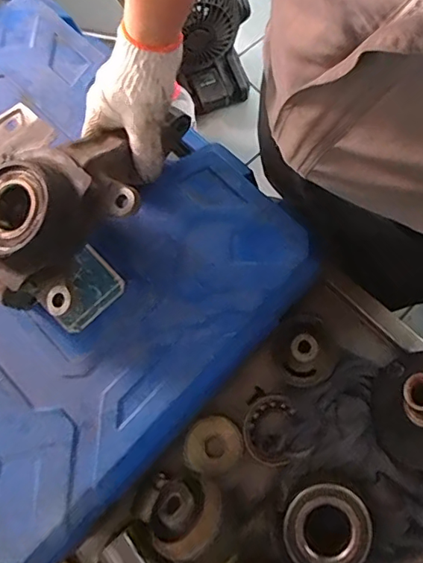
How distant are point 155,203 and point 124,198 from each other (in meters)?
0.080

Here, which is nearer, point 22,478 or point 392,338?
point 22,478

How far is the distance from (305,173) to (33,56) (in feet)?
1.356

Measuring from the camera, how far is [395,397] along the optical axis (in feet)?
1.804

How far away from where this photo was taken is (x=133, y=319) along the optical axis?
51.8cm

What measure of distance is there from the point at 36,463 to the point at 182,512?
13.8 centimetres

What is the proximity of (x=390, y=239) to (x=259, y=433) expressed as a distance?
0.274m

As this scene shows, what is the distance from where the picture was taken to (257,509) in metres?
0.579

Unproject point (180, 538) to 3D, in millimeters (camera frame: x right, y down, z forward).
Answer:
(-21, 222, 516)

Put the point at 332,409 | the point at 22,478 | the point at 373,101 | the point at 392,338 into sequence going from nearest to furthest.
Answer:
the point at 373,101
the point at 22,478
the point at 332,409
the point at 392,338

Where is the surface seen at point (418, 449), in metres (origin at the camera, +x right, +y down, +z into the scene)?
(0.211, 0.164, 0.524)

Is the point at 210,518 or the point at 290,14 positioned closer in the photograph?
the point at 290,14

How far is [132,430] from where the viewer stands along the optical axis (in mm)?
496

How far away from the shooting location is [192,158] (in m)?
0.544

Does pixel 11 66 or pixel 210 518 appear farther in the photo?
pixel 11 66

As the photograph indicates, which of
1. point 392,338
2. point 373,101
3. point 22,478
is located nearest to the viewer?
point 373,101

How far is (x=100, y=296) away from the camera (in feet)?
1.738

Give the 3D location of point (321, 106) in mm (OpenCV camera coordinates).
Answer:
(70, -111, 301)

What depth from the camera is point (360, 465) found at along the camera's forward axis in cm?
53.4

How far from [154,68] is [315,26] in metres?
0.196

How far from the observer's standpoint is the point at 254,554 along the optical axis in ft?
1.851

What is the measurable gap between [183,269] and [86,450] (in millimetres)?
175

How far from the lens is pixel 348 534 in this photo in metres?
0.517
